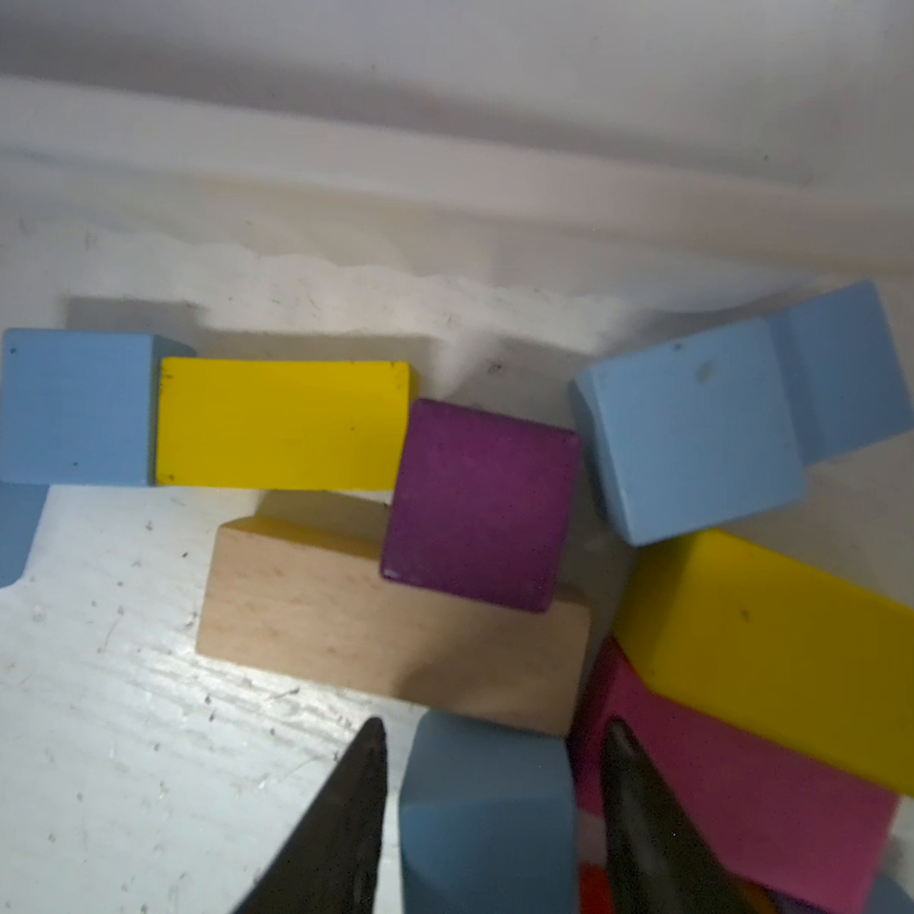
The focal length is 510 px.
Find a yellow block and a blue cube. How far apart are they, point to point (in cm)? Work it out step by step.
Yellow block: at (749, 636), depth ≈ 8.6 cm
Blue cube: at (490, 858), depth ≈ 8.5 cm
Offset in the image plane ≈ 5.5 cm
Depth offset = 8.6 - 8.5 = 0.1 cm
Distance = sqrt(offset in the image plane^2 + depth offset^2) = sqrt(5.5^2 + 0.1^2) = 5.5 cm
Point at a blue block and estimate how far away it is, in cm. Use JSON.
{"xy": [79, 382], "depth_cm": 10.0}
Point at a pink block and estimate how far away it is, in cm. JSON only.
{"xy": [790, 820], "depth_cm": 9.8}
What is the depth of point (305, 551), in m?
0.100
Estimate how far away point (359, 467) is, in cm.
10.2
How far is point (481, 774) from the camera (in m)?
0.090
